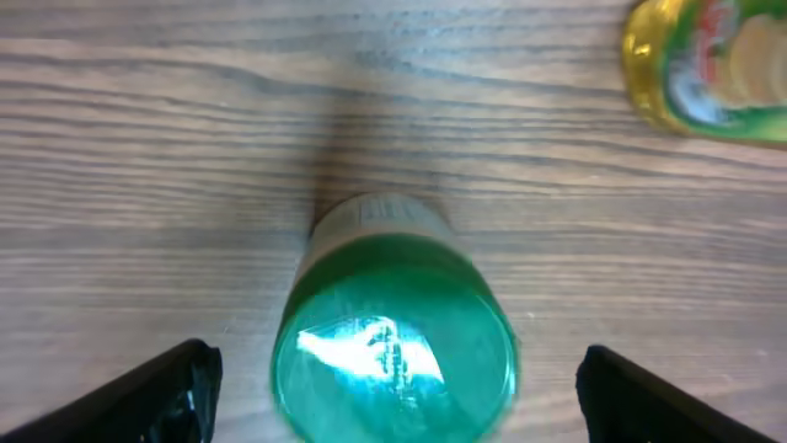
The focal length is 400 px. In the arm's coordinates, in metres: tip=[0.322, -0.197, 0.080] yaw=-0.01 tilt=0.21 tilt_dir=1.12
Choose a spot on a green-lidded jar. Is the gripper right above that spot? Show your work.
Green-lidded jar: at (395, 358)
Spot straight below the gripper: (389, 350)
Gap right in the image ≈ 0.002 m
Gap up in the image ≈ -0.003 m
Image right, in the arm's axes = (cos(yaw), sin(yaw)) = (cos(-0.01), sin(-0.01)) = (1.000, -0.010)
Image up, in the arm's axes = (-sin(yaw), cos(yaw)) = (0.010, 1.000)
Move = gap right × image right + gap up × image up = 0.002 × (1.000, -0.010) + (-0.003) × (0.010, 1.000) = (0.002, -0.003) m
Target = tip + move = (0.322, -0.197) + (0.002, -0.003) = (0.324, -0.200) m
Length of the move = √(0.002² + (-0.003)²) = 0.004 m
Lined up (within 0.02 m)? 0.004 < 0.02, so yes
